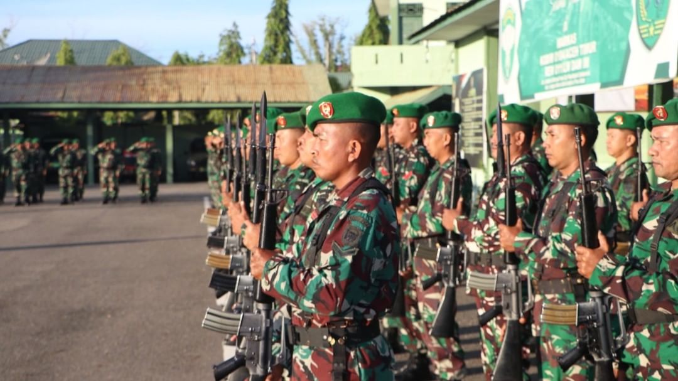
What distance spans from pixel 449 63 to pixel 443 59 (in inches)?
10.6

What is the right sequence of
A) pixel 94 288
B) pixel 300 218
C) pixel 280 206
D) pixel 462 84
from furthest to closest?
pixel 462 84, pixel 94 288, pixel 280 206, pixel 300 218

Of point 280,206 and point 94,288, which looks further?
point 94,288

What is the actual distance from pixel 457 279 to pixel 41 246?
9.74 meters

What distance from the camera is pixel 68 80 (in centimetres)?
3028

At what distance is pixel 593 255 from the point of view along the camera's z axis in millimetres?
3701

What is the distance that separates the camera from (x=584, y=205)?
12.8 feet

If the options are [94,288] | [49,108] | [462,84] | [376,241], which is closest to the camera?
[376,241]

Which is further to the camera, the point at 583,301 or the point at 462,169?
the point at 462,169

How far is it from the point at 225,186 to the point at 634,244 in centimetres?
589

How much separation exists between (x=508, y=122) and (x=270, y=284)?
9.64 feet

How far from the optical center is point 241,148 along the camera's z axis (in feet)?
23.7

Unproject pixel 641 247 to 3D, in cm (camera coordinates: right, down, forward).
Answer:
(147, 28, 363)

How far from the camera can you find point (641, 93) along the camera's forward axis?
12086 mm

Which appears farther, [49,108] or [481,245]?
[49,108]

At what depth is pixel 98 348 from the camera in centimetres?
687

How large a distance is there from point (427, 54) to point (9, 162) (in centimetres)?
1517

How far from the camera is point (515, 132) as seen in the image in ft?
17.8

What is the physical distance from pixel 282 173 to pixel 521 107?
6.16ft

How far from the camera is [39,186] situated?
75.6 ft

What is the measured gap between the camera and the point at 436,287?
6.13m

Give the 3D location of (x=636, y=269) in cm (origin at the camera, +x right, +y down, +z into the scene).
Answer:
(140, 37, 352)

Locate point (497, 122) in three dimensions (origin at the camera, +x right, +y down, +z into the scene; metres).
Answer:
(1.10, -0.48, 5.20)
